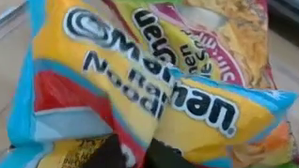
Operator: What's the range from the camera to the spot at pixel (42, 102)? Spell it out.
Robot: one hundred two millimetres
Operator: If I'm looking through this camera, how far away is the spot at pixel (259, 97)? Spell it out.
Robot: one hundred twenty-nine millimetres
Operator: please estimate depth for the green-edged noodle packet near (215, 22)
Spell it out.
Robot: one hundred ninety-eight millimetres
